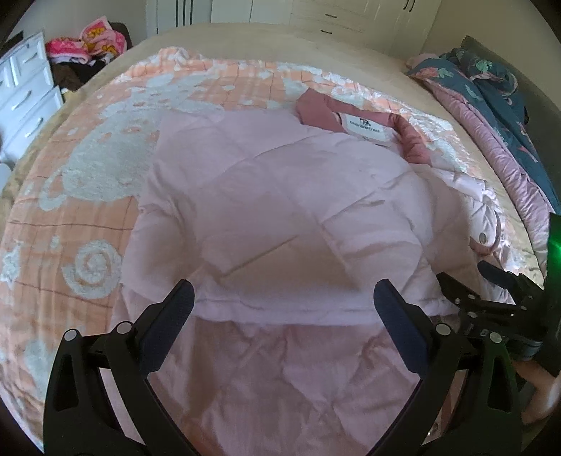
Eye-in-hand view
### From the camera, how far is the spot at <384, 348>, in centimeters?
15.3 centimeters or so.

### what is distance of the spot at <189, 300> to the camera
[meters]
Maybe 0.100 meters.

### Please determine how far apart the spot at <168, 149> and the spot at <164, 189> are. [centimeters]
Estimated: 4.2 centimeters.

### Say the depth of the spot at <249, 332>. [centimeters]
14.4 centimeters.

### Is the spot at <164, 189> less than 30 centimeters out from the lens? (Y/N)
Y.

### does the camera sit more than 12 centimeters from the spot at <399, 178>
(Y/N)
Y.

